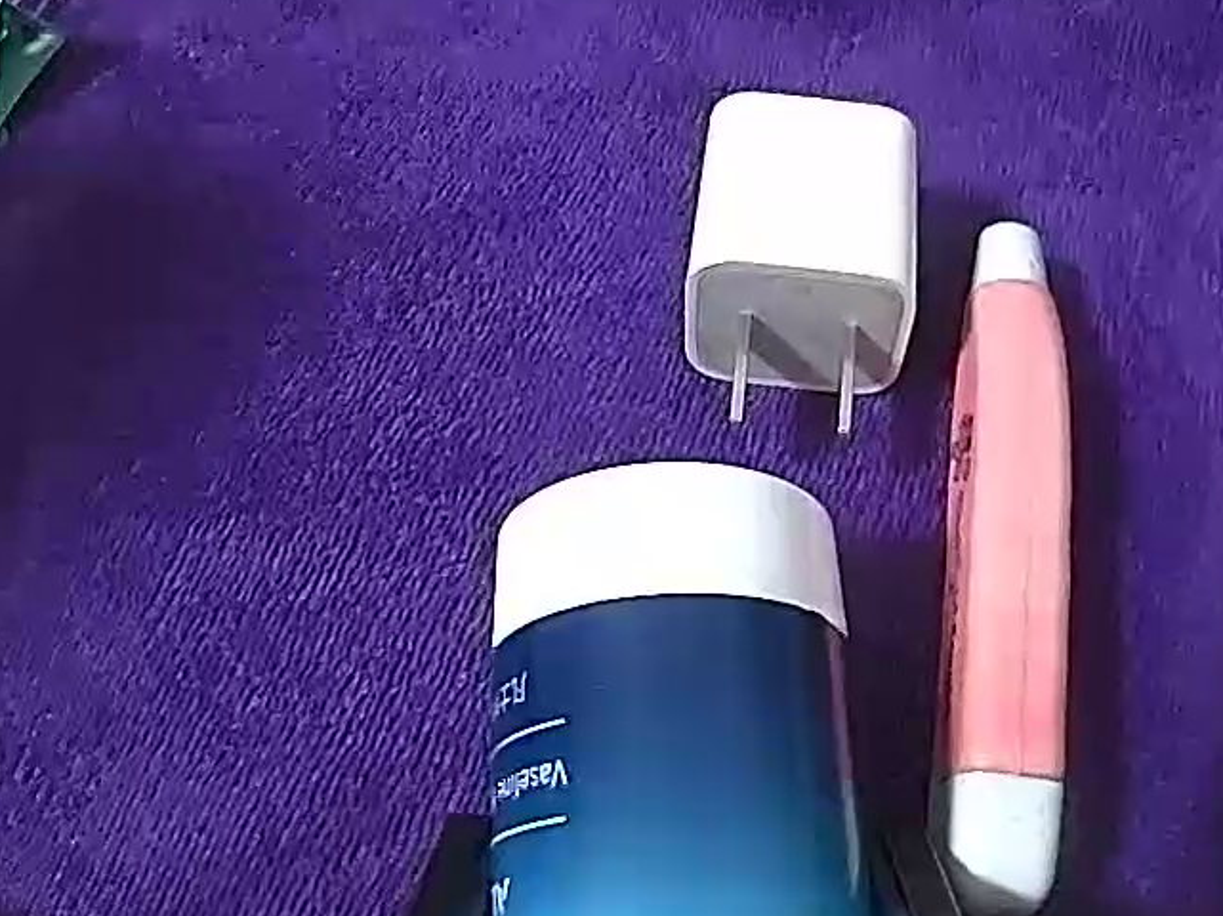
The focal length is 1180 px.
Question: Scanning the image from right to left, is the pink pen-like tube at pixel 1008,575 passed before the blue-and-white Vaseline tube at pixel 664,785?
Answer: yes

Question: Suppose you stand behind the camera facing the same way. Which shoulder, left or right, is the purple towel at pixel 207,479 farther from?
Answer: right

Question: After a left-right flip of the image, is the pink pen-like tube at pixel 1008,575 to the left or right of the white charger at pixel 808,231?
Answer: left

Question: If someone blew on the purple towel at pixel 207,479 from the side facing the middle of the photo, which way would it drift in the image, left or right?
Answer: left

